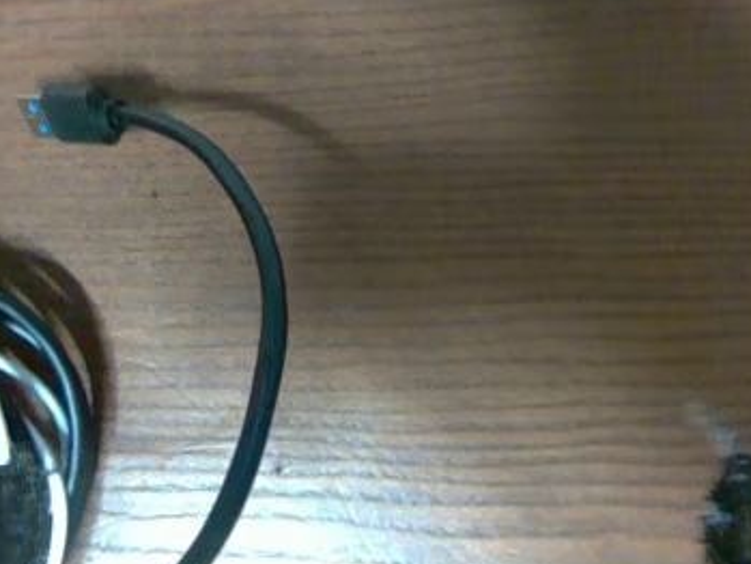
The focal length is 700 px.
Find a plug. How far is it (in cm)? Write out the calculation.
Pixel: (72, 113)
Opposite edges: (72, 85), (72, 141)
Span in the image = 141 - 85 = 56 px
Actual span ≈ 1.4 cm
Depth = focal length × actual span / span in the image = 700 × 1.4 / 56 = 17.5 cm
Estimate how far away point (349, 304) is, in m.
0.182
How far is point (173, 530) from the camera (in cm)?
17.7
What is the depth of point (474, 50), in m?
0.188
